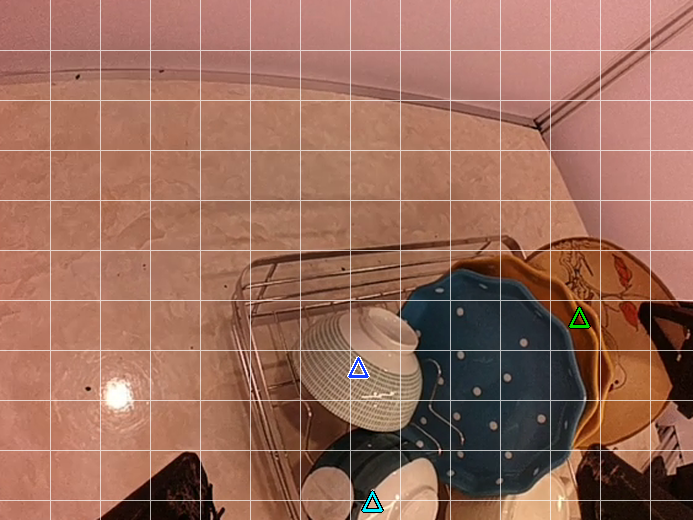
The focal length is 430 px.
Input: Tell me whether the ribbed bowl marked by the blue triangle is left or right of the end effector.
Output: Left
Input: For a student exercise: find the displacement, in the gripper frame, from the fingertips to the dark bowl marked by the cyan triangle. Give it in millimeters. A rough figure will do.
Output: Left: 9 millimeters, down: 159 millimeters and forward: 94 millimeters
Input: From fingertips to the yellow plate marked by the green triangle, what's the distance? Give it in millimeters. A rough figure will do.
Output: Approximately 260 millimeters
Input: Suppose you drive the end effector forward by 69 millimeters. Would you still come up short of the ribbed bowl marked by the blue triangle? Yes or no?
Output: Yes
